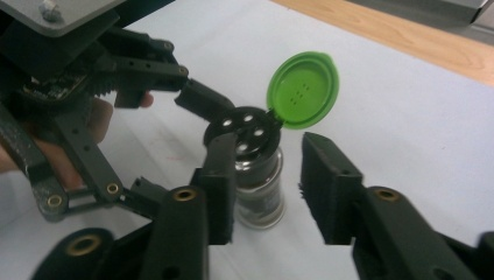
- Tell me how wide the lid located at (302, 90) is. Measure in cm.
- In reality, the lid located at (302, 90) is 3.7 cm wide.
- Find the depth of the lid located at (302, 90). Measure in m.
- The distance between the lens and the lid located at (302, 90) is 0.131 m.
